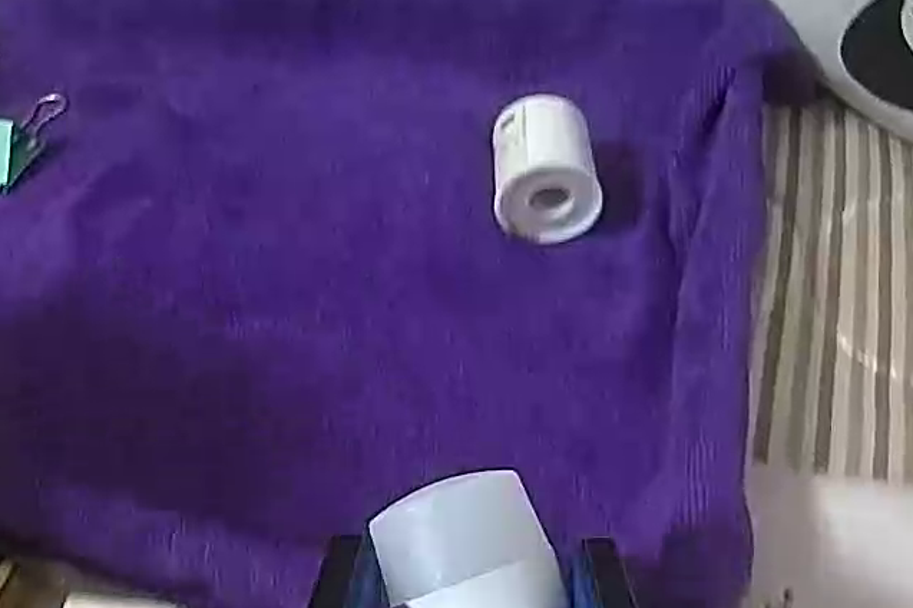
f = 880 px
Which side of the image centre has room free of the towel at (244, 311), left or right? Answer in JSON. -> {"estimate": "right"}
Would a gripper nudging the towel at (244, 311) straight to the image's vertical midline push it left or right? Answer in JSON. -> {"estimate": "right"}
